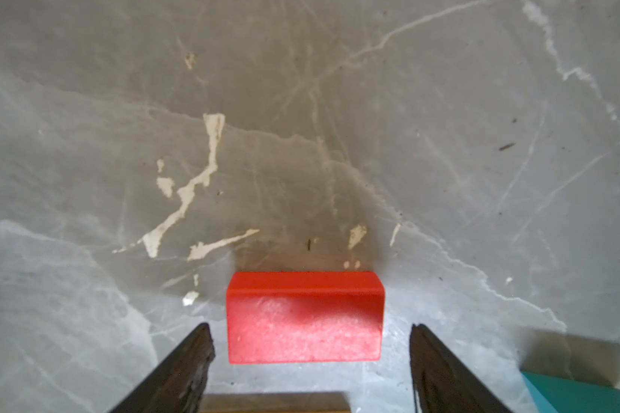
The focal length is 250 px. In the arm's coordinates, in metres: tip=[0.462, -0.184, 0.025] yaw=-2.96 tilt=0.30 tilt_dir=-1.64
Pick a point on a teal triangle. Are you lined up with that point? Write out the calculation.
Teal triangle: at (573, 404)
Spot straight below the gripper: (306, 336)
Offset right in the picture ≈ 0.116 m
Offset up in the picture ≈ -0.038 m
Picture right, in the arm's axes = (cos(yaw), sin(yaw)) = (cos(-2.96), sin(-2.96)) = (-0.984, -0.181)
Picture up, in the arm's axes = (-sin(yaw), cos(yaw)) = (0.181, -0.984)
Move = offset right × picture right + offset up × picture up = 0.116 × (-0.984, -0.181) + (-0.038) × (0.181, -0.984) = (-0.121, 0.016) m
Target = tip + move = (0.462, -0.184) + (-0.121, 0.016) = (0.341, -0.168) m
Length of the move = √((-0.121)² + 0.016²) = 0.122 m
Lined up (within 0.02 m)? 0.122 ≥ 0.02, so no
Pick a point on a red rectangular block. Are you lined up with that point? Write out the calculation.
Red rectangular block: at (299, 316)
Spot straight below the gripper: (306, 336)
Offset right in the picture ≈ -0.002 m
Offset up in the picture ≈ 0.009 m
Picture right, in the arm's axes = (cos(yaw), sin(yaw)) = (cos(-2.96), sin(-2.96)) = (-0.984, -0.181)
Picture up, in the arm's axes = (-sin(yaw), cos(yaw)) = (0.181, -0.984)
Move = offset right × picture right + offset up × picture up = -0.002 × (-0.984, -0.181) + 0.009 × (0.181, -0.984) = (0.004, -0.008) m
Target = tip + move = (0.462, -0.184) + (0.004, -0.008) = (0.466, -0.192) m
Length of the move = √(0.004² + (-0.008)²) = 0.009 m
Lined up (within 0.02 m)? 0.009 < 0.02, so yes
